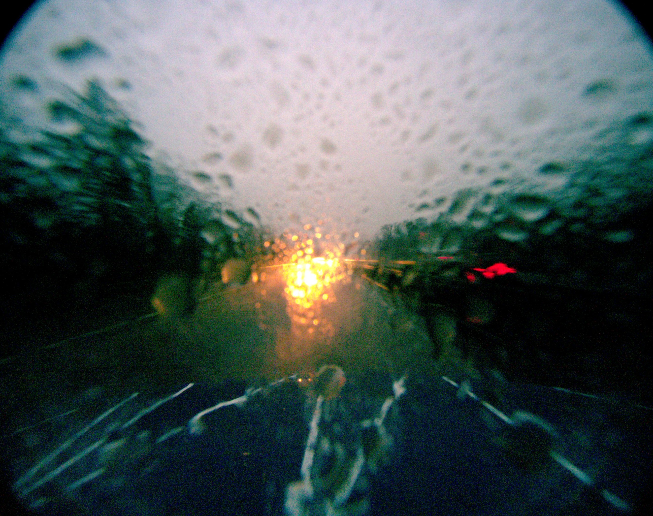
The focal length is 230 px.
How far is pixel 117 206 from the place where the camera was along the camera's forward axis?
2689 cm

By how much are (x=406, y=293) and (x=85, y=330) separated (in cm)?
1035

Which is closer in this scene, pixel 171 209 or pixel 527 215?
pixel 527 215

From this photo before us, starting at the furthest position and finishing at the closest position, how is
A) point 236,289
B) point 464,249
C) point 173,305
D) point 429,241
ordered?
point 429,241 → point 464,249 → point 236,289 → point 173,305

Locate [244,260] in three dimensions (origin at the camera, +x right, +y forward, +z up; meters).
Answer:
(-16.43, 45.31, -0.03)

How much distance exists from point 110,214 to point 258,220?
5157 centimetres

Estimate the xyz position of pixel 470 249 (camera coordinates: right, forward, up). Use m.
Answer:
(11.29, 18.17, 0.86)

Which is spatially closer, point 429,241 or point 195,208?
point 195,208

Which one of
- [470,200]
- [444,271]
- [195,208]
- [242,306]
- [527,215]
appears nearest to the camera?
[444,271]

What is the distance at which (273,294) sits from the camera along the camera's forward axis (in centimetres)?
1119

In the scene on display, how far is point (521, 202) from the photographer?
40664 mm

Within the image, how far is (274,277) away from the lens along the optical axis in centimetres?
2242

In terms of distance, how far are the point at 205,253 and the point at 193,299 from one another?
192 feet

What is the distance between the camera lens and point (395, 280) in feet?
48.1

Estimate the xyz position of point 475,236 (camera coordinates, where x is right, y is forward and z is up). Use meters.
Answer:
(38.65, 59.95, 6.34)

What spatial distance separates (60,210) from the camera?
23.9 m

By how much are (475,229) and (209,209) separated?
205 ft

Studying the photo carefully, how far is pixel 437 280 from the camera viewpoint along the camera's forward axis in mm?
7692

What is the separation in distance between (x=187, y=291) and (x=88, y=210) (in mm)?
23205

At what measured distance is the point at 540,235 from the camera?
3447 centimetres

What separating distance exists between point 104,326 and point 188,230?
4006 centimetres

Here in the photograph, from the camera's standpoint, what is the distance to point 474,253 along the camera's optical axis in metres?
18.1

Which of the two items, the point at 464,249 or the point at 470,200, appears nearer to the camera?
the point at 464,249
